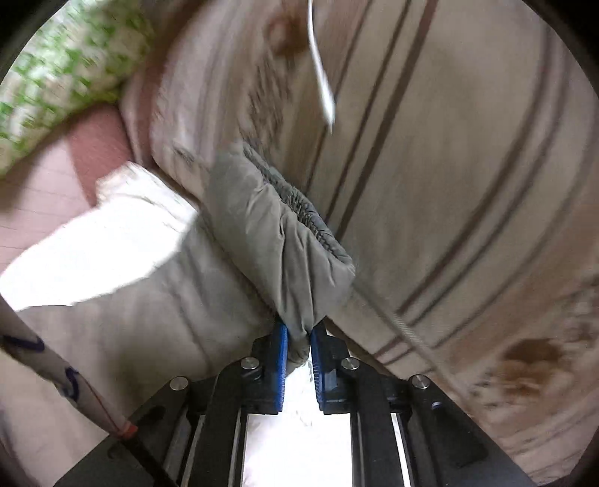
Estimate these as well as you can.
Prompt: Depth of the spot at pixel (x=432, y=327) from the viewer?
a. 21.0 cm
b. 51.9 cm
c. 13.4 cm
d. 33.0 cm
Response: c.

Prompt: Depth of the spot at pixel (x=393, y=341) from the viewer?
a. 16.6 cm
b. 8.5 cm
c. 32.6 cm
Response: a.

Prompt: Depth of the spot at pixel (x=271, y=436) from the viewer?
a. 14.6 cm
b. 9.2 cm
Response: a.

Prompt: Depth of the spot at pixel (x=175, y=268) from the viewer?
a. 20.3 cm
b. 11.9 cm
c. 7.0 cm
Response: a.

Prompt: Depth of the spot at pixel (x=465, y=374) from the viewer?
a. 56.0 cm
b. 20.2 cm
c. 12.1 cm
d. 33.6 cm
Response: c.

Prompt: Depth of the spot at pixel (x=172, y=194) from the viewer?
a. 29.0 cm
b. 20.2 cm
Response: a.

